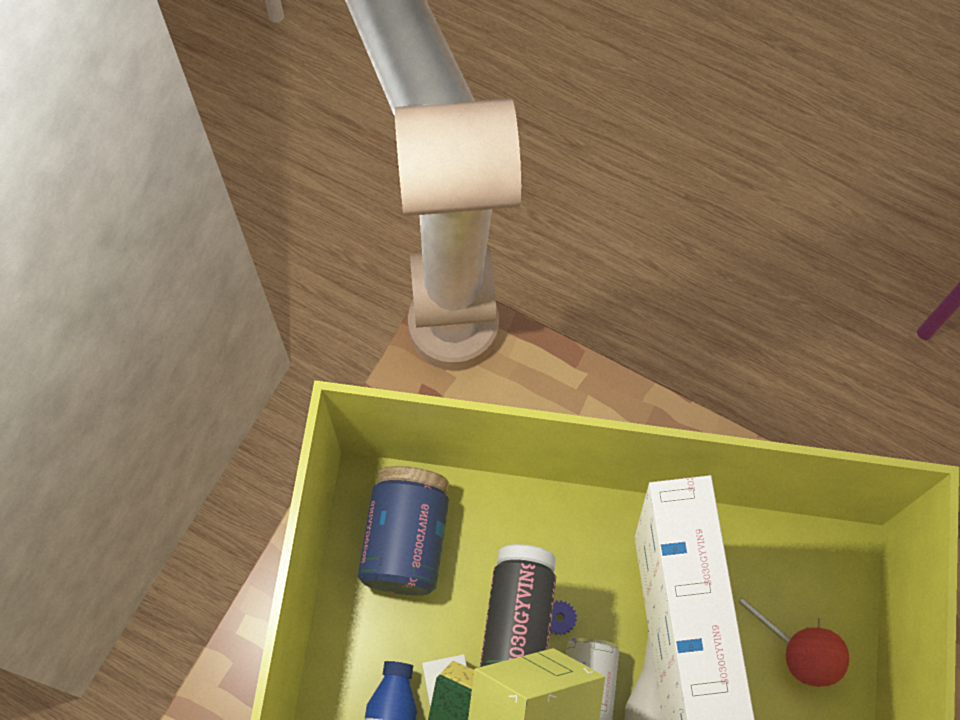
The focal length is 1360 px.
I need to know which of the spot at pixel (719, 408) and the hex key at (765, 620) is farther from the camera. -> the spot at pixel (719, 408)
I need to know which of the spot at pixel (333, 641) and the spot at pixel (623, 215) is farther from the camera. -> the spot at pixel (623, 215)
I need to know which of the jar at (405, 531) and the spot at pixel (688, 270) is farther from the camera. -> the spot at pixel (688, 270)
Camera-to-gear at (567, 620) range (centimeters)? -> 140 centimeters
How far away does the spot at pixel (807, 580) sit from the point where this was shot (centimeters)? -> 143 centimeters
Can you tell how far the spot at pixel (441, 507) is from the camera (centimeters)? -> 139 centimeters
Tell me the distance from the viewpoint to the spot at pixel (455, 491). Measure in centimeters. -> 146 centimeters
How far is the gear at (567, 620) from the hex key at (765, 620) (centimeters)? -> 21 centimeters
